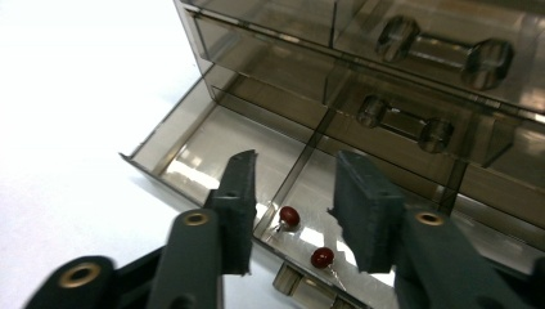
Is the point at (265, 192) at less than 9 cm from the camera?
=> Nope
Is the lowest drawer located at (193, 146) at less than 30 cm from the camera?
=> Yep
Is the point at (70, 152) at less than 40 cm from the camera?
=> Yep
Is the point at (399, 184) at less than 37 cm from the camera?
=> Yep
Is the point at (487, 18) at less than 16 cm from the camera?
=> Yep
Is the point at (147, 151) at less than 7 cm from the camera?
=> Nope
